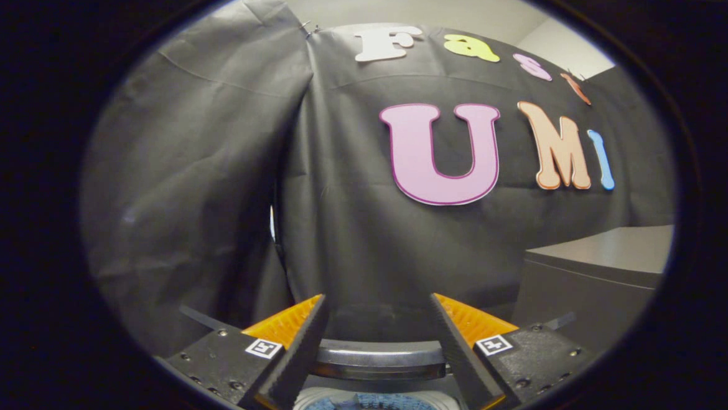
[INFO] distance camera to point 491,304: 39.4 centimeters
[INFO] point 359,124 distance from point 491,304: 63.6 centimeters
[INFO] point 379,103 distance from viewpoint: 47.6 centimeters
[INFO] camera depth of point 359,291: 45.1 centimeters
[INFO] distance from point 359,291 to point 326,165: 35.4 centimeters
